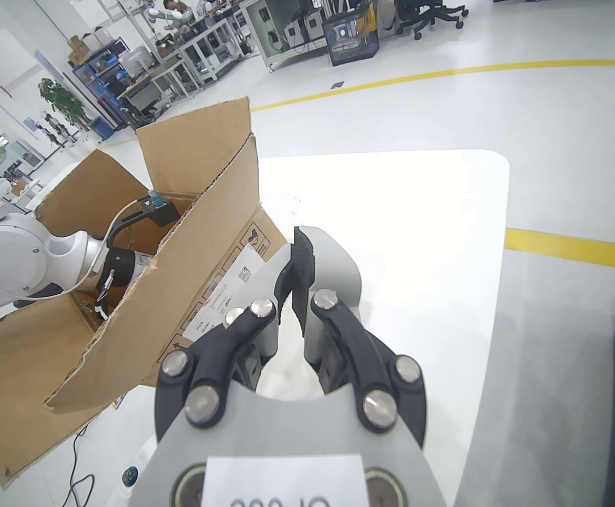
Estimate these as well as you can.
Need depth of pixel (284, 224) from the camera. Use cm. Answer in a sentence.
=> Pixel (284, 224) sits 49.5 cm from the camera.
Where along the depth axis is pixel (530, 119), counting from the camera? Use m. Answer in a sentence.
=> From where the picture was taken, pixel (530, 119) is about 1.185 m away.
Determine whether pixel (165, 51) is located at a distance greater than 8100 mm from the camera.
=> Nope.
